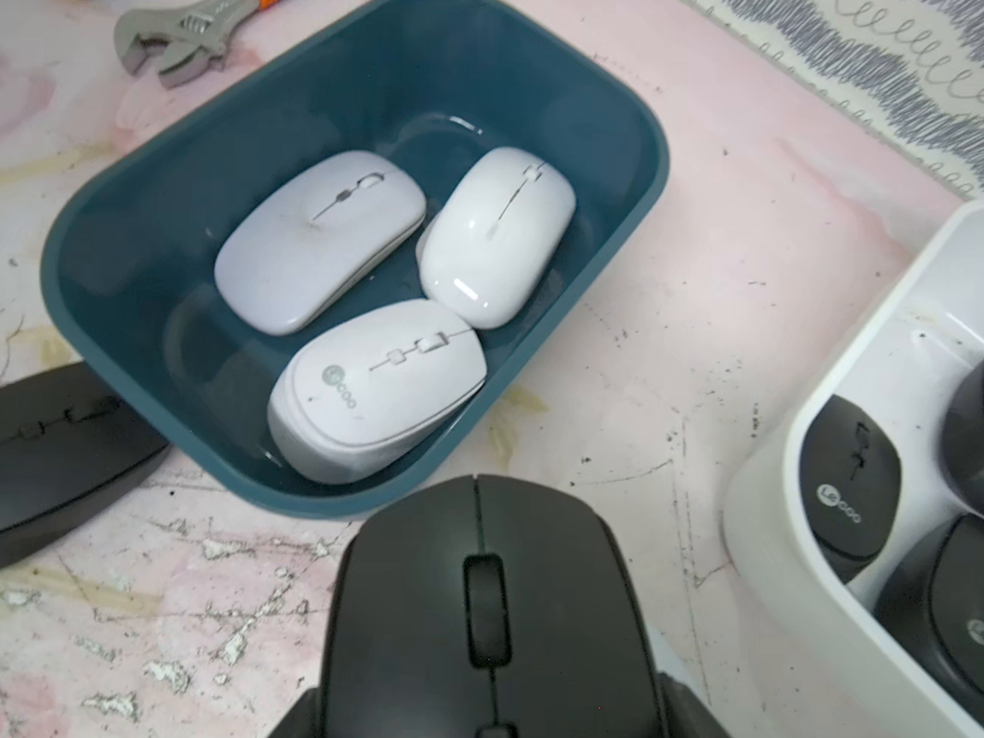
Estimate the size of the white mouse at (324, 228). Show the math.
Real size ~ 10.5 cm
Edges: (233, 308), (396, 167)
Apparent size = sqrt((396 - 233)**2 + (308 - 167)**2) = 216 px
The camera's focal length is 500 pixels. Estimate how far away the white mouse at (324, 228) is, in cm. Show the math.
Depth = focal length * real size / apparent size = 500 * 10.5 / 216 = 24.3 cm
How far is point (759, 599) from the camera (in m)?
0.231
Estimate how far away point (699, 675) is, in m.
0.216
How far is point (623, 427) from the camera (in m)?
0.253
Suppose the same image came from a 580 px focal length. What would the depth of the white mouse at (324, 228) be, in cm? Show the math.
Depth = focal length * real size / apparent size = 580 * 10.5 / 216 = 28.2 cm
